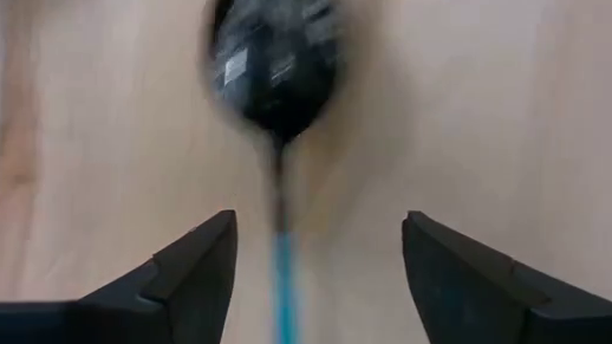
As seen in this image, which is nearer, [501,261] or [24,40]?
[501,261]

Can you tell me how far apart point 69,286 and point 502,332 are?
13.0cm

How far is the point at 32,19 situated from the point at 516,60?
0.156 m

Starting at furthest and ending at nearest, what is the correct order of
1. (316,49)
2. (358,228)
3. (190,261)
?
(358,228), (316,49), (190,261)

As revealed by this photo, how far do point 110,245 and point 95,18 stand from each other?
0.074 meters

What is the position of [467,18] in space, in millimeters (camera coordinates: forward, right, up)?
(123, 52, 49)

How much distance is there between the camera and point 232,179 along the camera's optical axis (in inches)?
4.94

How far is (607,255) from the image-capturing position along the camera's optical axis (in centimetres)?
13.4

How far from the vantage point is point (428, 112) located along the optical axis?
126mm

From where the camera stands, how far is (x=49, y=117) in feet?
0.395

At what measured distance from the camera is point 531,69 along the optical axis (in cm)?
12.6

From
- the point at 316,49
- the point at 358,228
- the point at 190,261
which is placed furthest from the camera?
the point at 358,228

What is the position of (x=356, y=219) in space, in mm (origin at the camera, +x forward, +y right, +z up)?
(129, 17, -16)

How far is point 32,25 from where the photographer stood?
11.7cm

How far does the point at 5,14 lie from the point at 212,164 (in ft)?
0.265

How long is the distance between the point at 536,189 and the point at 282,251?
0.288 ft

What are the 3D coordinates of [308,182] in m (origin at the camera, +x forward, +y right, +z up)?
(0.127, 0.001, -0.003)

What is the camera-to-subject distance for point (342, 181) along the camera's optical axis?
12.7 cm

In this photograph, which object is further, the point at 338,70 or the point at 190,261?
the point at 338,70

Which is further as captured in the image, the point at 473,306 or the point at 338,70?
the point at 338,70

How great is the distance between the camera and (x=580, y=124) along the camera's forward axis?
129 millimetres

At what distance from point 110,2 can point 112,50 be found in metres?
0.015

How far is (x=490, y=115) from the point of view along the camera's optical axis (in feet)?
0.417
